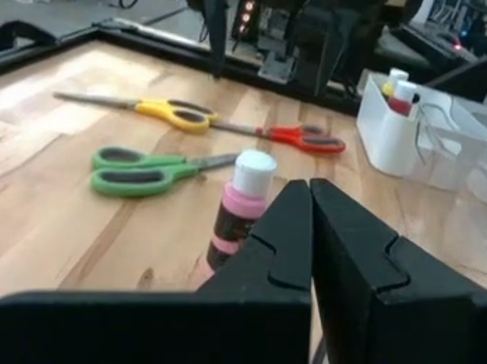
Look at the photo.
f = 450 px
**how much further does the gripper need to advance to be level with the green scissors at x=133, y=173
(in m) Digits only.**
0.262

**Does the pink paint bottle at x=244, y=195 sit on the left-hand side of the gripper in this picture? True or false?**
True.

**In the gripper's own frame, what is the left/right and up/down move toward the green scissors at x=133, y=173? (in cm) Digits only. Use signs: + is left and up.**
(+13.1, -12.7)

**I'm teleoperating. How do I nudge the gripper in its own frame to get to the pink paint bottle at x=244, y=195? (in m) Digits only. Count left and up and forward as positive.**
(+0.026, -0.085, +0.150)

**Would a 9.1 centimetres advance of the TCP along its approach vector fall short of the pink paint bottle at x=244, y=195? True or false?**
True.

